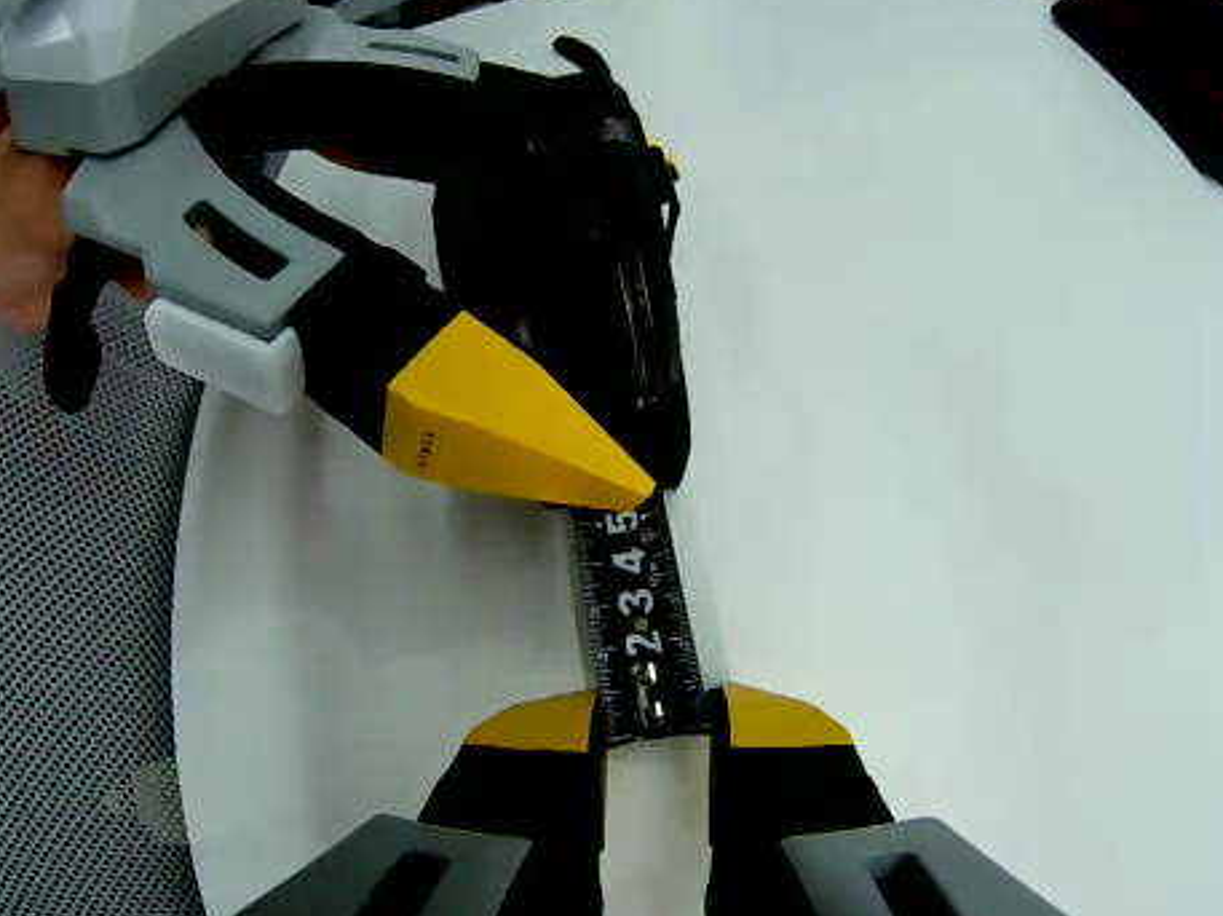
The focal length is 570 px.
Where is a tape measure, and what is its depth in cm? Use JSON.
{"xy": [648, 684], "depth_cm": 10.4}
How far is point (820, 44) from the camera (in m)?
0.261
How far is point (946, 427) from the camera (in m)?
0.151
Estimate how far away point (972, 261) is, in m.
0.180
